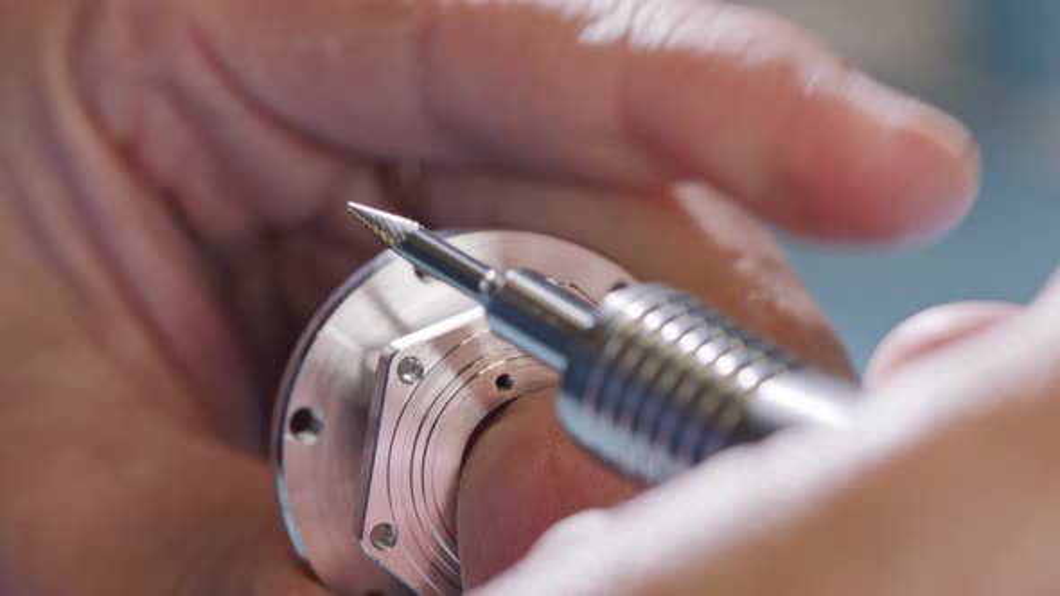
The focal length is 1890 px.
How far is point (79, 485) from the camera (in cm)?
26.0
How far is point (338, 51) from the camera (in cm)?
26.0
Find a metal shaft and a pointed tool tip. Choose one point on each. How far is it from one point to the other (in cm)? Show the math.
Metal shaft: at (635, 361), depth ≈ 15.8 cm
Pointed tool tip: at (383, 223), depth ≈ 18.6 cm
Difference across the image ≈ 2.6 cm
Depth difference = 18.6 - 15.8 = 2.8 cm
Straight-line distance = sqrt(difference across the image^2 + depth difference^2) = sqrt(2.6^2 + 2.8^2) = 3.8 cm
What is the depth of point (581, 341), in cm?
16.3
